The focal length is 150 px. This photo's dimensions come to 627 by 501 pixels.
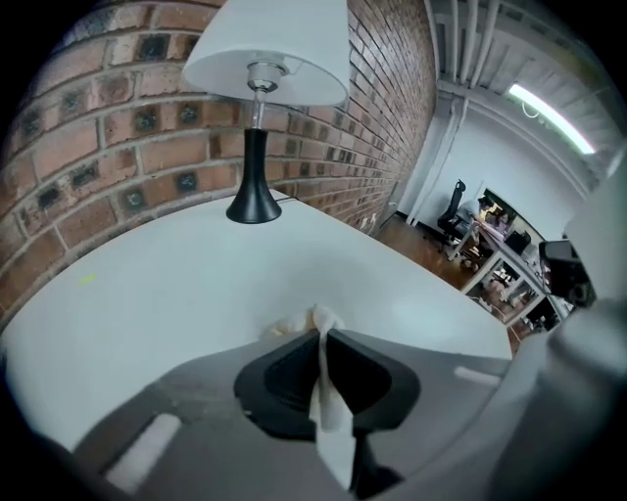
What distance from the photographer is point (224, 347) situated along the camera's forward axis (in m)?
0.09

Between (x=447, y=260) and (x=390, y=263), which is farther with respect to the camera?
(x=447, y=260)

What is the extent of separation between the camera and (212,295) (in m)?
0.12

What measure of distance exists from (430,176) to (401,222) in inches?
39.19

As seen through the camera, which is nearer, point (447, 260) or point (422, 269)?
point (422, 269)

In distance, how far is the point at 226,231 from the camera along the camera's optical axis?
0.19m

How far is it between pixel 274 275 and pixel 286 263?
0.86 inches

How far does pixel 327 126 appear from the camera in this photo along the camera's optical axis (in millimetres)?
375

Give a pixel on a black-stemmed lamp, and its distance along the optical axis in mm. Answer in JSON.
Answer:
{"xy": [256, 158], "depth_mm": 184}

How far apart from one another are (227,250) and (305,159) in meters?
0.37

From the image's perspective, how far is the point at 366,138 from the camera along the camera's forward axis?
57.1cm

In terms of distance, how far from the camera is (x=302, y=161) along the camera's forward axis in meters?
0.39

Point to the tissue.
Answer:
[331, 416]

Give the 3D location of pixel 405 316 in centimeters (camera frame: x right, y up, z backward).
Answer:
(9.2, -6.5, -13.7)

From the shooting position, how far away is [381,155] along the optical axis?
792 mm

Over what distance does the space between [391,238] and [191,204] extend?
218.1 centimetres

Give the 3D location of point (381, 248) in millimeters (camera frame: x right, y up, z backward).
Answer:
(106, 12, -235)

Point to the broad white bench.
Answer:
[147,303]

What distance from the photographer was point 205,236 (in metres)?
0.17

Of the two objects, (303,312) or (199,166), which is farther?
(199,166)
